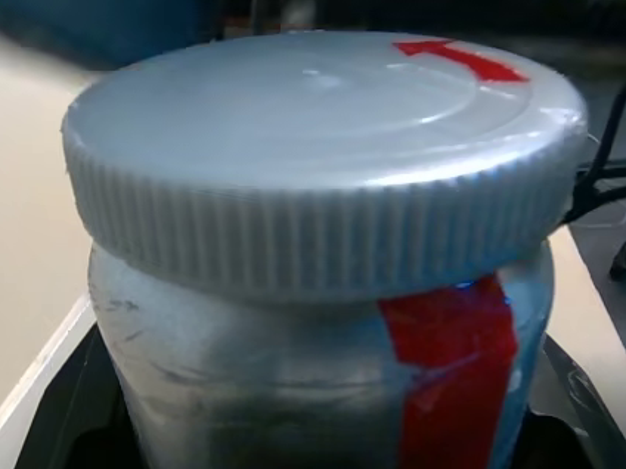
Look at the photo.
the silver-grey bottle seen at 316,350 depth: 62 millimetres
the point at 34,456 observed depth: 72 millimetres
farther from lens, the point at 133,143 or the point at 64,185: the point at 64,185
